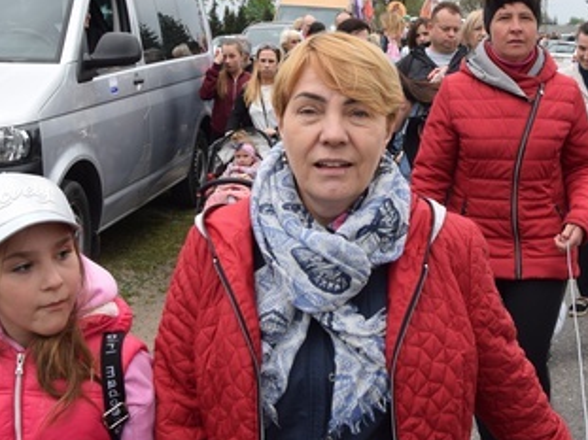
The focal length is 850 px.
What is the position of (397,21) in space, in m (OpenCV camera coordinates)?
(1.16, -2.24, 9.42)

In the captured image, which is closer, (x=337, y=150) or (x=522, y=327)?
(x=337, y=150)

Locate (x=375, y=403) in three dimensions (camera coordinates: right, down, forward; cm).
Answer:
(16, 34, 164)

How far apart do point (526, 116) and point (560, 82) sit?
0.22m

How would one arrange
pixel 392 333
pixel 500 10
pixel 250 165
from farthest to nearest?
1. pixel 250 165
2. pixel 500 10
3. pixel 392 333

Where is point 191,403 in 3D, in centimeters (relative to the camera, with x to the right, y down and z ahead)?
(-19, 36, 176)

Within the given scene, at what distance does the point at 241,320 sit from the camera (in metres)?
1.64

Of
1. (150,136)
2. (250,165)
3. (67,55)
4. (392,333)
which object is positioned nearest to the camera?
(392,333)

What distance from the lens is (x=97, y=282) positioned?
206cm

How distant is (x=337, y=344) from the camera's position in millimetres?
1661

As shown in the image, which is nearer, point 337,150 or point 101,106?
point 337,150

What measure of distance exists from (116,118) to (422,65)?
2239mm

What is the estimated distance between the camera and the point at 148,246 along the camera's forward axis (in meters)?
7.56

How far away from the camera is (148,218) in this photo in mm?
8694

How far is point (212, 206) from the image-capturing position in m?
1.91

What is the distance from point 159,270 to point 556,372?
10.8ft

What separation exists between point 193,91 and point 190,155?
0.62 m

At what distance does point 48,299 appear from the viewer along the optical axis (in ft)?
6.34

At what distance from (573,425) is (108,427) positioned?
2936 millimetres

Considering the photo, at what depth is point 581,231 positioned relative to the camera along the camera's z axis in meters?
3.29

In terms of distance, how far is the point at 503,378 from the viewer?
5.98ft

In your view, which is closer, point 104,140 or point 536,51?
point 536,51

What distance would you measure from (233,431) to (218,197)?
53cm
